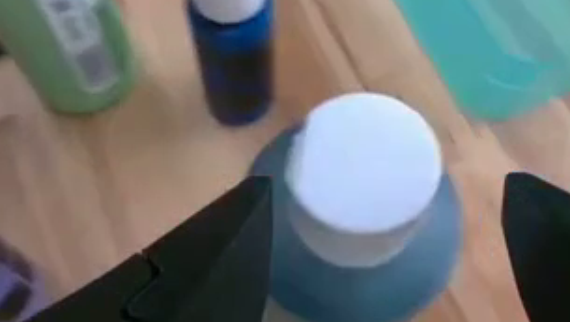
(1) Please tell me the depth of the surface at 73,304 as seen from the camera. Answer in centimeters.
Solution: The camera is 6.6 centimeters from the surface at 73,304.
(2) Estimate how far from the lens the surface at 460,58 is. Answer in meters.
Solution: I'd say 0.268 meters.
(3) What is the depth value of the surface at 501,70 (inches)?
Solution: I'd say 9.5 inches.
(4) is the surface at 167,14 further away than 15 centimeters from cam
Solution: yes
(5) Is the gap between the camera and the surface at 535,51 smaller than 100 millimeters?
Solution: no
